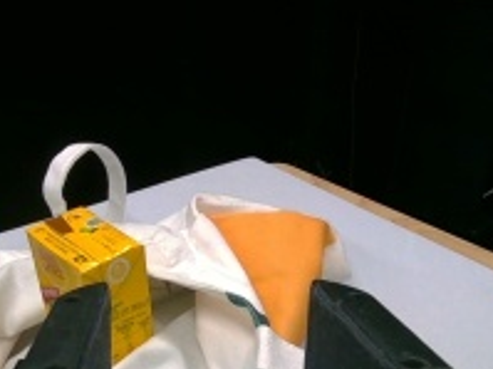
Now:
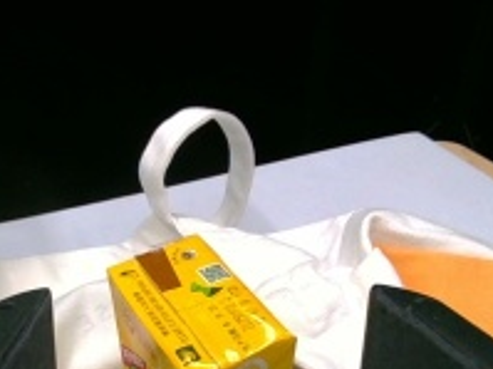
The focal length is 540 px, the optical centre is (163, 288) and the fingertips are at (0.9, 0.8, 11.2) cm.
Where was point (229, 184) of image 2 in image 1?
[110, 196]
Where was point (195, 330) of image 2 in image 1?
[84, 248]
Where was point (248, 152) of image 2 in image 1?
[120, 172]
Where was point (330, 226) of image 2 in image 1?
[180, 212]
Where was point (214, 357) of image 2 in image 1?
[96, 259]
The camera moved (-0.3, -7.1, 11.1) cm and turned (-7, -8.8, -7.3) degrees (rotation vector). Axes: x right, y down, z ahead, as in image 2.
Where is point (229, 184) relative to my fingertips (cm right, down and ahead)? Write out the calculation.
Match in image 1: (110, 196)
Lens distortion: small
Corrected for the turn = (110, 196) rotated by (7, 8.8, 7.3) degrees = (209, 126)
Shift in y = 126 - 184 = -58 px
Pixels from centre = 126 - 288 = -162 px
Depth = (focal length * move down - pixels from centre * move ahead) / shift = (540 * (-7.1) - (-162) * 11.1) / (-58) = (-3834 - (-1798.2)) / (-58) = -2035.8 / (-58) = 35.1 cm
Right of the camera = (x - centre x) * depth / focal length = (229 - 163) * 35.1 / 540 = 4.3 cm
Down from the camera = (y - centre y) * depth / focal length = (184 - 288) * 35.1 / 540 = -6.8 cm
Offset = (right, down, depth) - fingertips = (4.3, -6.8, 35.1) - (0.9, 0.8, 11.2) = (3.4, -7.6, 23.9) cm
Between the fingers? no
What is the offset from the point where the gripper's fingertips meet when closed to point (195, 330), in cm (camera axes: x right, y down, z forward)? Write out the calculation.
Match in image 1: (84, 248)
Lens distortion: small
Corrected for the turn = (84, 248) rotated by (7, 8.8, 7.3) degrees = (177, 177)
Shift in y = 177 - 330 = -153 px
Pixels from centre = 177 - 288 = -111 px
Depth = (focal length * move down - pixels from centre * move ahead) / shift = (540 * (-7.1) - (-111) * 11.1) / (-153) = (-3834 - (-1232.1)) / (-153) = -2601.9 / (-153) = 17.0 cm
Right of the camera = (x - centre x) * depth / focal length = (195 - 163) * 17.0 / 540 = 1.0 cm
Down from the camera = (y - centre y) * depth / focal length = (330 - 288) * 17.0 / 540 = 1.3 cm
Offset = (right, down, depth) - fingertips = (1.0, 1.3, 17.0) - (0.9, 0.8, 11.2) = (0.1, 0.5, 5.8) cm
Between the fingers? no
